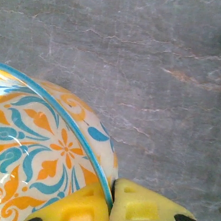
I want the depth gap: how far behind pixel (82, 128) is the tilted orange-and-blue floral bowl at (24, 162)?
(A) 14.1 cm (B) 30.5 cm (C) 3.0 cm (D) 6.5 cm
D
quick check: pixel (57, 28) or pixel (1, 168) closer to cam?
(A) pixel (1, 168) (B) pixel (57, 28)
A
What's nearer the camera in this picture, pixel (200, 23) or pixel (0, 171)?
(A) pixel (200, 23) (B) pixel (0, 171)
B
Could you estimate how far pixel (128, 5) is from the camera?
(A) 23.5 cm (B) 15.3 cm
A
